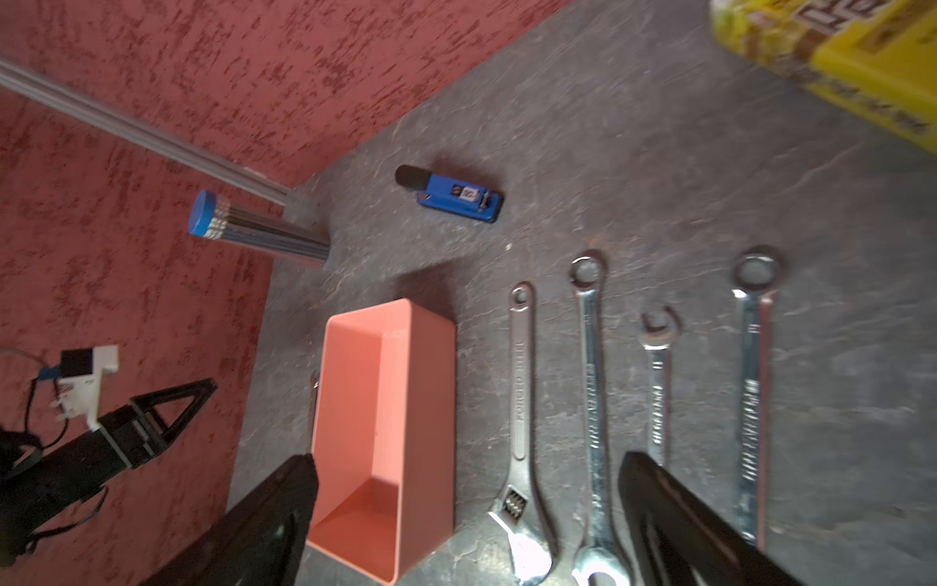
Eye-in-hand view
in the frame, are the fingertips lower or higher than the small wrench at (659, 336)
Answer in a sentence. In the frame, the fingertips appear lower than the small wrench at (659, 336).
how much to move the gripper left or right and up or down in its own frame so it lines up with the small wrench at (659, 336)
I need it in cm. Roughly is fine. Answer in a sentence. The in-plane displacement from the gripper axis to the small wrench at (659, 336) amounts to 16 cm right and 6 cm down.
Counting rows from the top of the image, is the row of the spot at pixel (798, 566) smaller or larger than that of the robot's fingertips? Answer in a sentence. The row number is larger for the spot at pixel (798, 566).
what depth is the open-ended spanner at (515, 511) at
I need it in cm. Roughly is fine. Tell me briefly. Roughly 30 cm.
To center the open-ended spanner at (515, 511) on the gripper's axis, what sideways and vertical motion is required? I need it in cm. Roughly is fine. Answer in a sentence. The sideways and vertical offset from the gripper's axis to the open-ended spanner at (515, 511) is 5 cm right and 21 cm down.
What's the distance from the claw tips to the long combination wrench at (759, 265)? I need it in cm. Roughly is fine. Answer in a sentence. The long combination wrench at (759, 265) is 27 cm away.
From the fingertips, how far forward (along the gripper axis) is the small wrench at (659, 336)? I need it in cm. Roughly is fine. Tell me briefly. 16 cm along the approach axis.
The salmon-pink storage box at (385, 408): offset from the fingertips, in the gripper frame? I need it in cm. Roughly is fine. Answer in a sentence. The TCP reaches the salmon-pink storage box at (385, 408) after a tool-frame translation of 11 cm left, 25 cm down and 27 cm forward.
